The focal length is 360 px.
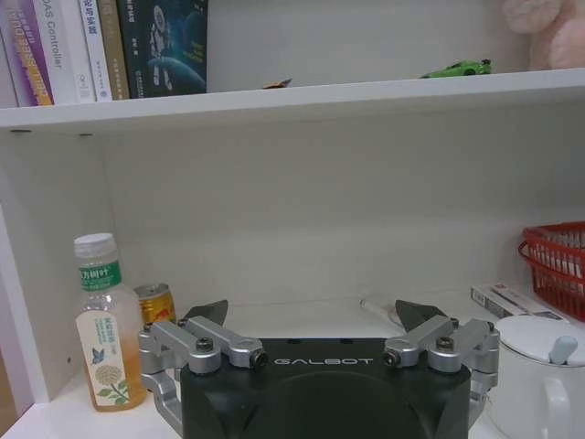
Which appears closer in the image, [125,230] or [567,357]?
[567,357]

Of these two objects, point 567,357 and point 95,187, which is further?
point 95,187

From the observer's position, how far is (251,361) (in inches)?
4.72

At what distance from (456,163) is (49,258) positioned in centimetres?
63.6

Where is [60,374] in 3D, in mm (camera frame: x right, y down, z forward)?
(-304, 195, 463)

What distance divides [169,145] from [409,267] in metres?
0.48

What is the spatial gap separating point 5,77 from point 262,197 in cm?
37.3

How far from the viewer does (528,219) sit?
2.129 ft

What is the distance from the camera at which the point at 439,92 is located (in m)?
0.37

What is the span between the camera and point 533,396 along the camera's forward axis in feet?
1.03

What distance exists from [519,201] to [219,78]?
22.24 inches

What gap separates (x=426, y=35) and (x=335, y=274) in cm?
43.0

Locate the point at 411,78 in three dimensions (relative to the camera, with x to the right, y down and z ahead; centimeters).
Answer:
(19.3, -24.2, 59.2)

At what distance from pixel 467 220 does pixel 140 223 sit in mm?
585

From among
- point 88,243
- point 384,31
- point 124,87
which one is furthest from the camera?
point 384,31

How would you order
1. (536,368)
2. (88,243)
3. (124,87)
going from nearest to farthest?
(536,368), (88,243), (124,87)

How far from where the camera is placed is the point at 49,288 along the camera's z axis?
452mm

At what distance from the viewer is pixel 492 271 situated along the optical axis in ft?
2.20

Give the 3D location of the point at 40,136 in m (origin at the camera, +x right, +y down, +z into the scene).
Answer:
(-0.324, -0.112, 0.454)

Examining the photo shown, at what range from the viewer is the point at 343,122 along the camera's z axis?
60.4cm

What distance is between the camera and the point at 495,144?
0.62 meters

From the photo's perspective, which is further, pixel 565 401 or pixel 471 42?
pixel 471 42

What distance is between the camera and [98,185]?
0.59 meters
